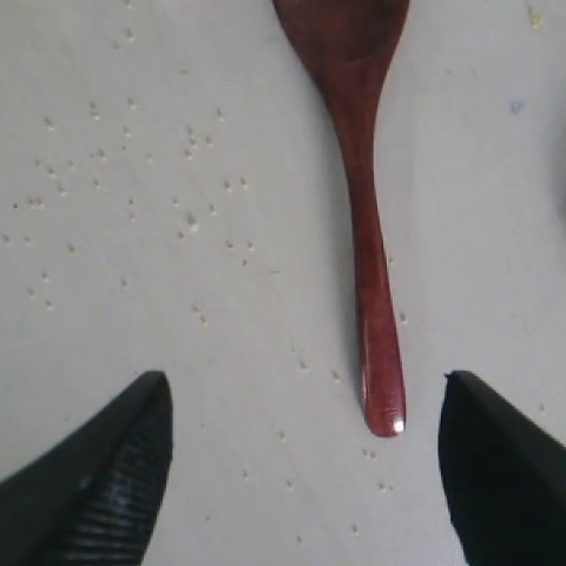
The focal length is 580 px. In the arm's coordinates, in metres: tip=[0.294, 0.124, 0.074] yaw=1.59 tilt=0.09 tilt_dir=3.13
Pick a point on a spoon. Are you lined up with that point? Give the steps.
Spoon: at (343, 40)
Spot straight below the gripper: (305, 287)
Error right in the image ≈ 0.010 m
Error up in the image ≈ 0.080 m
Image right, in the arm's axes = (cos(yaw), sin(yaw)) = (cos(1.59), sin(1.59)) = (-0.019, 1.000)
Image up, in the arm's axes = (-sin(yaw), cos(yaw)) = (-1.000, -0.019)
Move = error right · image right + error up · image up = 0.010 · (-0.019, 1.000) + 0.080 · (-1.000, -0.019) = (-0.080, 0.008) m
Goal = tip + move = (0.294, 0.124) + (-0.080, 0.008) = (0.214, 0.132) m
Length of the move = √((-0.080)² + 0.008²) = 0.080 m
Lined up (within 0.02 m)? 0.080 ≥ 0.02, so no
